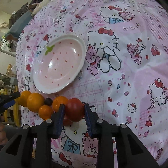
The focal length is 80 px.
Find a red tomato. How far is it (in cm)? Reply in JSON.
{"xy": [75, 110], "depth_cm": 10.8}
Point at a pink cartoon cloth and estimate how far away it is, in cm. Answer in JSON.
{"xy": [129, 77], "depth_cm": 12.9}
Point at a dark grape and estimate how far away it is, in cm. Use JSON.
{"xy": [48, 101], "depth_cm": 21.6}
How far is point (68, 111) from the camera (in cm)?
11.2
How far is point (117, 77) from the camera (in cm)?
13.3
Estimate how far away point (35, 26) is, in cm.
36.9
